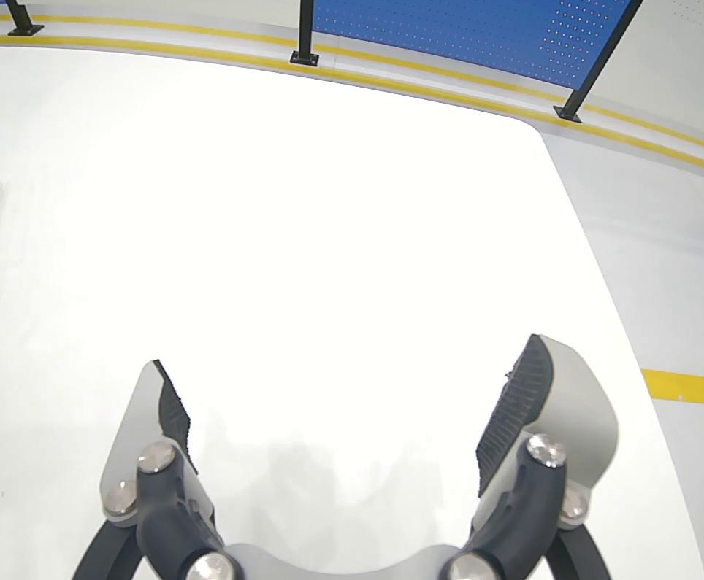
Estimate how far from the lens the spot at pixel (156, 346) is. Report lengths in centimetres. ~20.6cm
If I drew a straight line from the spot at pixel (361, 238) to the spot at pixel (210, 84), how long would it be in centimetres? ~26.2cm
How far off is the spot at pixel (210, 84) from whoever took this picture in centimetres? ~39.5cm
camera to the spot at pixel (409, 203) distance pls
Report lengths in centimetres. ~32.3cm
Find out if the spot at pixel (664, 271) is farther than 360cm from the camera nope
Which one is more distant from the lens: the spot at pixel (661, 47) or the spot at pixel (147, 486)? the spot at pixel (661, 47)
Looking at this photo, what's the depth of the spot at pixel (361, 238) in centimetres? ~28.6cm
